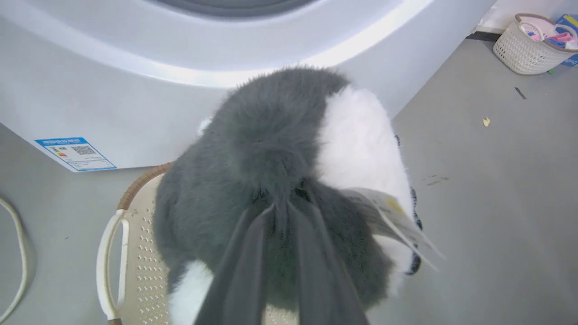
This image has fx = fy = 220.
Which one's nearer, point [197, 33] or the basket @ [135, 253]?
point [197, 33]

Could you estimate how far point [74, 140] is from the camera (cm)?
approx. 32.7 cm

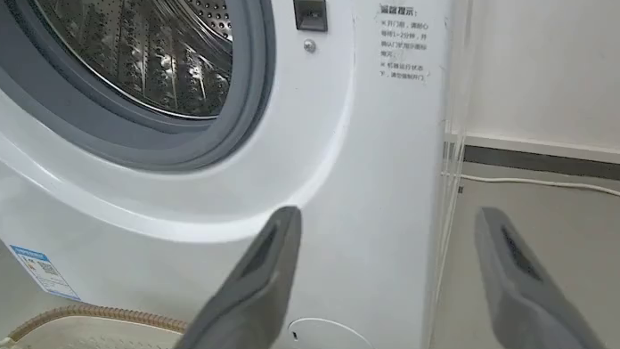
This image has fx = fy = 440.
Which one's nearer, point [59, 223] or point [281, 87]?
point [281, 87]

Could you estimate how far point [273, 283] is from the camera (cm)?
approx. 8.6 cm

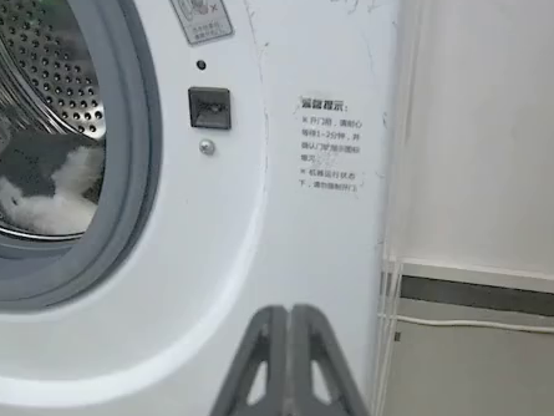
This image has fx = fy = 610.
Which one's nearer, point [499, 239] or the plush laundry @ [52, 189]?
the plush laundry @ [52, 189]

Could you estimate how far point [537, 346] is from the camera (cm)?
approx. 85.4 cm

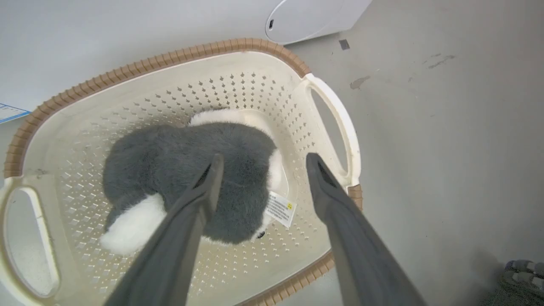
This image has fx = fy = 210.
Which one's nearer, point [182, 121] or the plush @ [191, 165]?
the plush @ [191, 165]

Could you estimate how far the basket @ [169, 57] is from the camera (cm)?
approx. 20.6 cm

